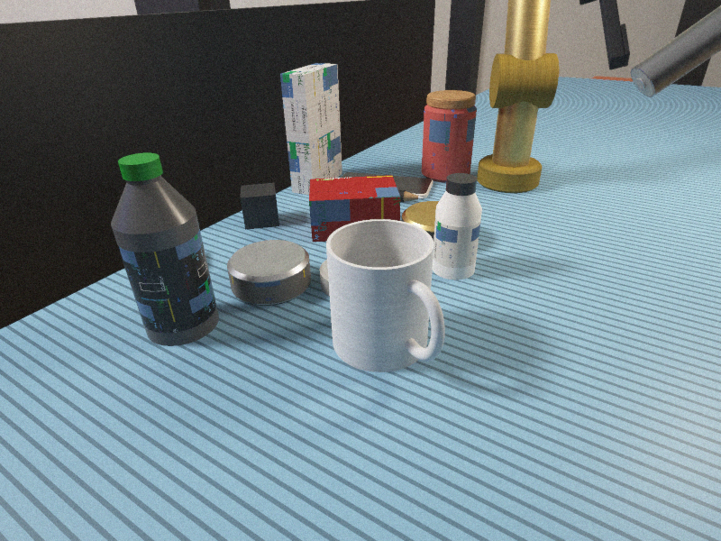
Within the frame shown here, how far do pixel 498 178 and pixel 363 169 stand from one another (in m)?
0.23

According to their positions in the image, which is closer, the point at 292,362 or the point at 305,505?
the point at 305,505

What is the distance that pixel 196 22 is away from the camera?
3.009 feet

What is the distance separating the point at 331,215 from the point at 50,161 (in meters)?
0.52

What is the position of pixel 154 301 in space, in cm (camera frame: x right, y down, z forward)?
(-17.5, 2.6, 39.8)

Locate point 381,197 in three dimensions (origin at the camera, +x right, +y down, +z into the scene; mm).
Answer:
(26, -87, 566)

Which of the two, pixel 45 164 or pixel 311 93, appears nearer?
pixel 311 93

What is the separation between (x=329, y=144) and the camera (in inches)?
29.05

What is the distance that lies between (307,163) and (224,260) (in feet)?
0.72

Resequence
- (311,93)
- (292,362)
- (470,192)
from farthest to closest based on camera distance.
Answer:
1. (311,93)
2. (470,192)
3. (292,362)

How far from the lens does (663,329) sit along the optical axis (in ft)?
1.41

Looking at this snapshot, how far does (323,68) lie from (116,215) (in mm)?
414

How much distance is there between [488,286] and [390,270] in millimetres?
195

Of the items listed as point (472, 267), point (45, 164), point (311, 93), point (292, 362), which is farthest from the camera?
point (45, 164)

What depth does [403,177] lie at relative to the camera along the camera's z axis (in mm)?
760

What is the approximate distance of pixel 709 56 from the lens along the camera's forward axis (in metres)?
0.27

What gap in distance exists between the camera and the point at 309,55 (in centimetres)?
121.3

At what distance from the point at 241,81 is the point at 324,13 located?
1.139 feet

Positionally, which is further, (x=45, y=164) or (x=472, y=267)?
(x=45, y=164)

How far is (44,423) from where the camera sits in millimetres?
350

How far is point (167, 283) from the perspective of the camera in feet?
1.28

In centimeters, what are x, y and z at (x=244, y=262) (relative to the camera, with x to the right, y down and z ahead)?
(-11.8, -0.8, 47.9)

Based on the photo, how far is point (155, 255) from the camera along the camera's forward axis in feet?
1.23
